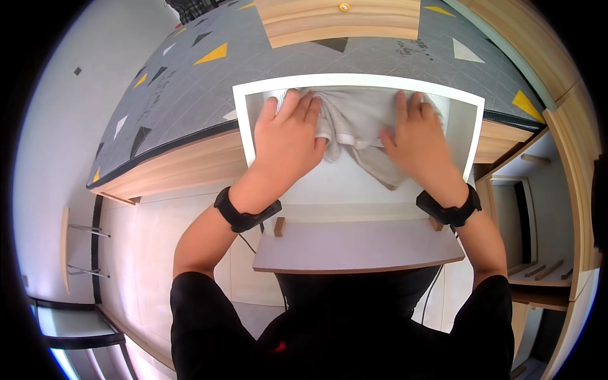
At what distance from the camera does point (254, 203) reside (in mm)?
232

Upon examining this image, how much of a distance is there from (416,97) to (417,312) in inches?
21.27

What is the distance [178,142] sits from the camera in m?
0.35

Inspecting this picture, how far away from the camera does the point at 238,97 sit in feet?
0.70

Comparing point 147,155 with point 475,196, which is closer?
point 475,196

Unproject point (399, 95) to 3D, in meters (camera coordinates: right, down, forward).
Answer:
(0.143, -0.174, 0.254)

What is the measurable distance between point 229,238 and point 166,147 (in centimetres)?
30.2

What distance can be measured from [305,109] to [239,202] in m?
0.16

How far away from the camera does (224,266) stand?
0.68 meters

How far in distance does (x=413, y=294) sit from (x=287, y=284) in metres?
0.34

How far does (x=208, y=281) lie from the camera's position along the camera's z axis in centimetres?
25.4

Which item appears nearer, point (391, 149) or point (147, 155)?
point (391, 149)

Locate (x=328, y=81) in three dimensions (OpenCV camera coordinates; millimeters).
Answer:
(21, -148, 202)

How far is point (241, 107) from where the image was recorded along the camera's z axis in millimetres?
224

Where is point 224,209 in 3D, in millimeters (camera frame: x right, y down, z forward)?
(-110, 7, 233)

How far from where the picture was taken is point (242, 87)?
20.7 centimetres

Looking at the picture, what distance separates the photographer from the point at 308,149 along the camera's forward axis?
23.9 cm

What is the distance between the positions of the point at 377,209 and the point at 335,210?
0.08 meters

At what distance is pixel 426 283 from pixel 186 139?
67.6 cm

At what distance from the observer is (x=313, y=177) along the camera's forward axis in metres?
0.38
